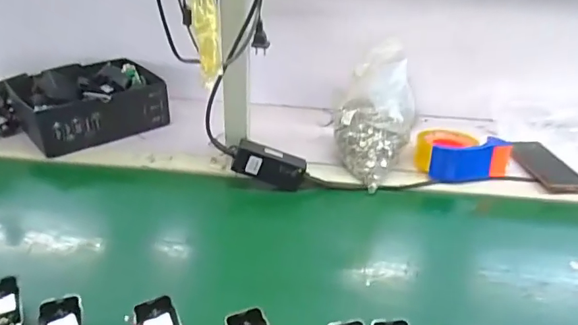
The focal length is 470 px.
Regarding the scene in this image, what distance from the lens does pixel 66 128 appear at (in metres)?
0.807

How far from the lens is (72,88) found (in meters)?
0.898

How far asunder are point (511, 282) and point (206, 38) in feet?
1.786

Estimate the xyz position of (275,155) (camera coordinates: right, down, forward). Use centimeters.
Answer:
(-2.2, -1.1, 75.0)

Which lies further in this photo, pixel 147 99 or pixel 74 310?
pixel 147 99

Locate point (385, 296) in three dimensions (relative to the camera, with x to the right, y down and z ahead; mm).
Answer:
(128, 177, 623)

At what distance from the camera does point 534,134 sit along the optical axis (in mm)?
964

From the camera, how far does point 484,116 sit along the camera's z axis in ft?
3.320

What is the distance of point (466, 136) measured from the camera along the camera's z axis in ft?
2.762

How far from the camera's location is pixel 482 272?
2.174ft

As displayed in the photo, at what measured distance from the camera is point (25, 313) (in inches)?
21.05

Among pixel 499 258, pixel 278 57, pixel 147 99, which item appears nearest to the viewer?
pixel 499 258

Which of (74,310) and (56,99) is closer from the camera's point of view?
(74,310)

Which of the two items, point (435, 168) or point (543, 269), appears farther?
point (435, 168)

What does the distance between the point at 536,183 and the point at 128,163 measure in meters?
0.705

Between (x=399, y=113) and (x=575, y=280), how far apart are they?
1.096 feet

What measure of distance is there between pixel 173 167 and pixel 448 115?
61.2 centimetres

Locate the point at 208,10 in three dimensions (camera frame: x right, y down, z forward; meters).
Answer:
(-0.053, -0.100, 0.310)

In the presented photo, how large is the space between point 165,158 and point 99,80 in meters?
0.226

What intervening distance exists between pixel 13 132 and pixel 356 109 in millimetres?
660

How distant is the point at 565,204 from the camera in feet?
2.569

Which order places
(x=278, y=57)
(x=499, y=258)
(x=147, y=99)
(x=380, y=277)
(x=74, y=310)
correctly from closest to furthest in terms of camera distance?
1. (x=74, y=310)
2. (x=380, y=277)
3. (x=499, y=258)
4. (x=147, y=99)
5. (x=278, y=57)

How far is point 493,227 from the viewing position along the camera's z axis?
748mm
